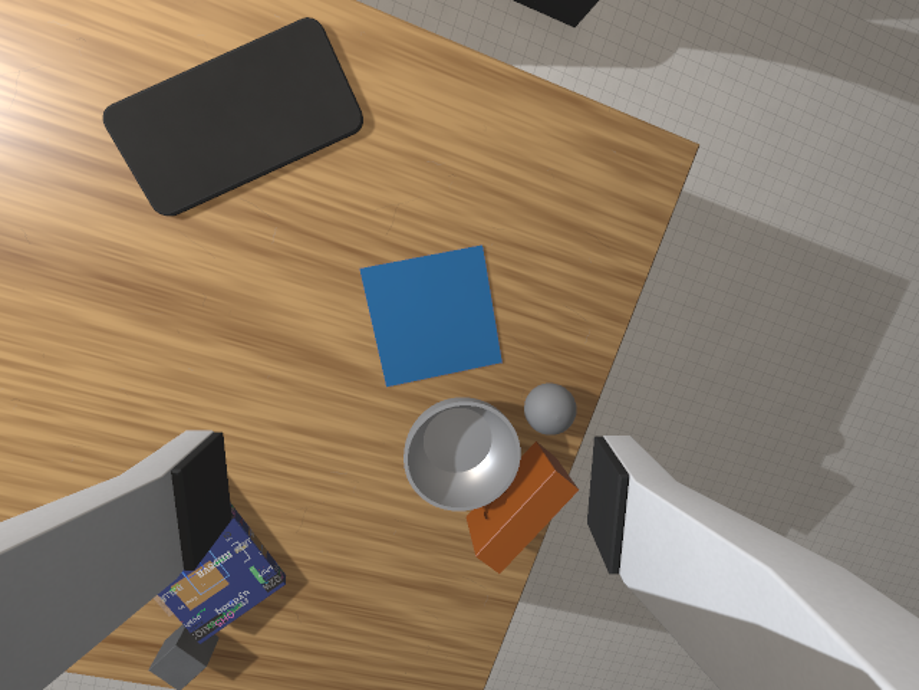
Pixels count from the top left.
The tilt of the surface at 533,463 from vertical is 0 deg.
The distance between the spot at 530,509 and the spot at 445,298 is 168 mm.
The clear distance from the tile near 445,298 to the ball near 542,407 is 31 mm.
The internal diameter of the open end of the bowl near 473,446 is 80 mm.
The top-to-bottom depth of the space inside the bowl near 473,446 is 31 mm.
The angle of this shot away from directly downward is 15 deg.
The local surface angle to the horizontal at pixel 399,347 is 0 deg.
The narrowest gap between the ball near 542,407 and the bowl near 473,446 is 14 mm.
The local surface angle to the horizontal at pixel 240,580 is 13 deg.
